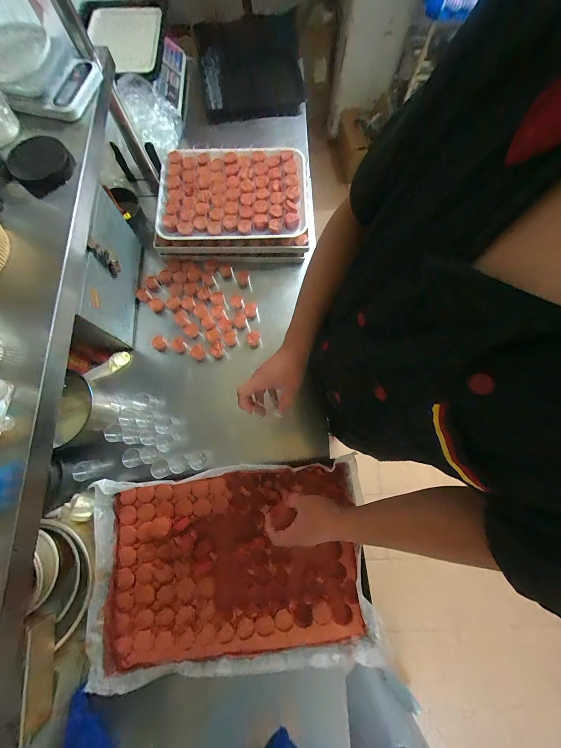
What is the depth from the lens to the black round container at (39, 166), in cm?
50.6
